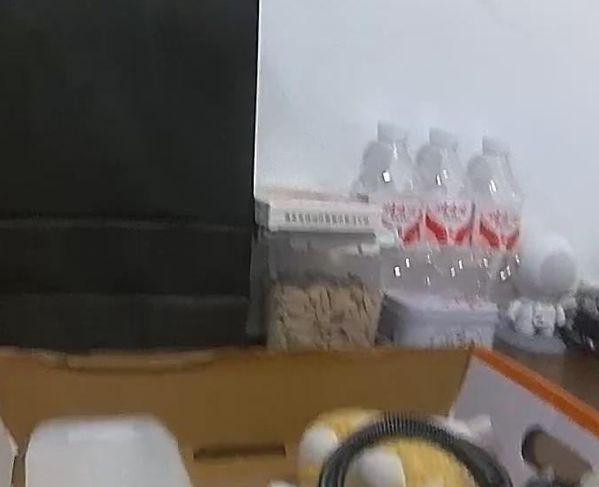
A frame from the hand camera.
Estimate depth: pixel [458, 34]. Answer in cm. 71 centimetres, roughly.
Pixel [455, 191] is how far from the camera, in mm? Its depth is about 702 millimetres.
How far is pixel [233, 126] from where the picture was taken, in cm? About 53 centimetres from the camera.
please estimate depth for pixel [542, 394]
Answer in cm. I'd estimate 37 centimetres.
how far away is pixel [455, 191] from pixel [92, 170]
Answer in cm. I'd say 38 centimetres.
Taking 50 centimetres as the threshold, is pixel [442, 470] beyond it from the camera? no
